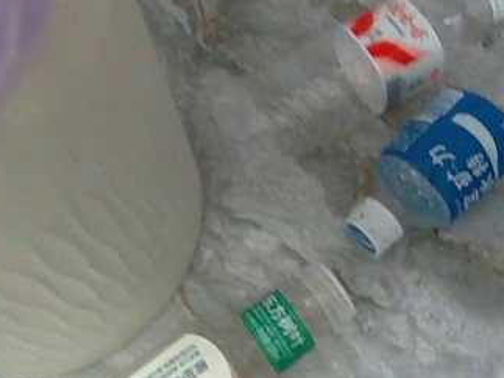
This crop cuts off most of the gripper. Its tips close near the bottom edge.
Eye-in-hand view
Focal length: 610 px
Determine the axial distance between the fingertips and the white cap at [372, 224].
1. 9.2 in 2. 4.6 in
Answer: 1.
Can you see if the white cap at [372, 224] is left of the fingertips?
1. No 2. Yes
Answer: 1.
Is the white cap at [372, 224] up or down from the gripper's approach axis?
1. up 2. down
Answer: 2.
